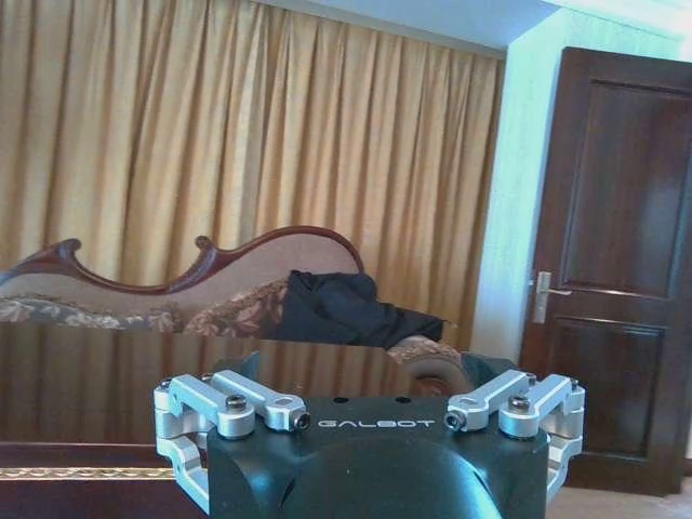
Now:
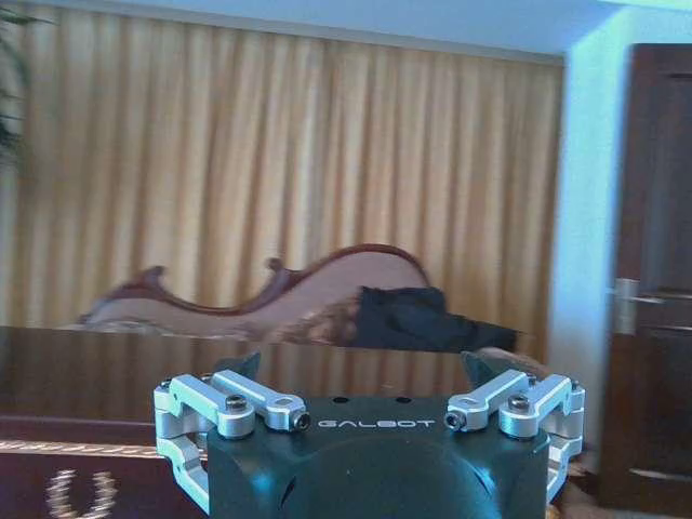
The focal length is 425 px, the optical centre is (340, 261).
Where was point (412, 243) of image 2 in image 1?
[348, 227]
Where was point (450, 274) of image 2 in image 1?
[384, 260]
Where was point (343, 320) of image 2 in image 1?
[272, 303]
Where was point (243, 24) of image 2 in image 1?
out of view
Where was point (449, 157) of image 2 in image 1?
[390, 141]
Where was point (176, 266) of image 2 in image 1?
[95, 240]
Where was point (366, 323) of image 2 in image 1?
[294, 308]
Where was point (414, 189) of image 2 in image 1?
[354, 172]
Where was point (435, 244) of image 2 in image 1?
[371, 229]
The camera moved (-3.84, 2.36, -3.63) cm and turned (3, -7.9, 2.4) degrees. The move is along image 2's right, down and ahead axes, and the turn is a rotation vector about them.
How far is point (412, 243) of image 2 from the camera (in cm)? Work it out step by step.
In image 1: (348, 227)
Lens distortion: small
With the camera's turn undone = (348, 227) rotated by (-3, 7.9, -2.4) degrees = (406, 248)
Disparity in x = 406 − 412 = -6 px, too small to triangulate
Estimated depth ≈ 270.6 cm
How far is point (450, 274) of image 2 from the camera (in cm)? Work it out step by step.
In image 1: (384, 260)
Lens distortion: small
With the camera's turn undone = (384, 260) rotated by (-3, 7.9, -2.4) degrees = (445, 279)
Disparity in x = 445 − 450 = -5 px, too small to triangulate
Estimated depth ≈ 273.1 cm
